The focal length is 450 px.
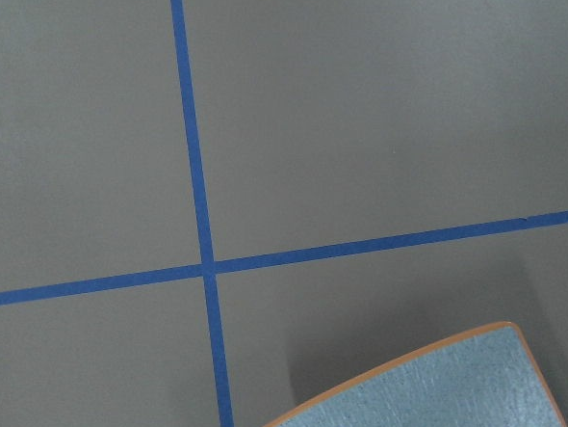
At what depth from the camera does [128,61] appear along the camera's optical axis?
15.32 inches

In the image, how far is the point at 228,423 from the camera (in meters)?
0.349

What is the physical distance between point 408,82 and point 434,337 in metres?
0.219

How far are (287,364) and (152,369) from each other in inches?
4.18

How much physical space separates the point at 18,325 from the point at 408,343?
311mm

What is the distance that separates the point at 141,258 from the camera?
14.39 inches

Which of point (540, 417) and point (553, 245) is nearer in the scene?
point (540, 417)

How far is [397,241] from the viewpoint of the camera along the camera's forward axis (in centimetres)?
37.3

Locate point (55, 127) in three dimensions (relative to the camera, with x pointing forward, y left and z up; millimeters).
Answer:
(379, 194, 73)

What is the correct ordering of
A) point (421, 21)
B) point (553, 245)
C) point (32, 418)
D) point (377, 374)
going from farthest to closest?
point (421, 21) > point (553, 245) > point (32, 418) > point (377, 374)

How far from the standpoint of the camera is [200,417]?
34.9 centimetres

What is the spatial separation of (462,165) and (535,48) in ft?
0.434

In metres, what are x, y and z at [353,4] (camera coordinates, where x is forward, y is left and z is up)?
(0.402, -0.063, 0.189)

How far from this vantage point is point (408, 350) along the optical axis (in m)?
0.360

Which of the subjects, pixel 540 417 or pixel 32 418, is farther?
pixel 32 418

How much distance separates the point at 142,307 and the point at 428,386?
0.732 feet

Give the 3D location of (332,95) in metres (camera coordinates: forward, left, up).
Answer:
(0.390, -0.043, 0.103)

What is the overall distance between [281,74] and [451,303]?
24.1 centimetres

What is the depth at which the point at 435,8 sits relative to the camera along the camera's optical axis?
0.404 m

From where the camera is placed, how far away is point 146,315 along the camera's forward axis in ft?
1.179

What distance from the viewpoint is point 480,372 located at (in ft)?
1.006

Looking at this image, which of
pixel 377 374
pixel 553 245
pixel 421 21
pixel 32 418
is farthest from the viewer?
pixel 421 21
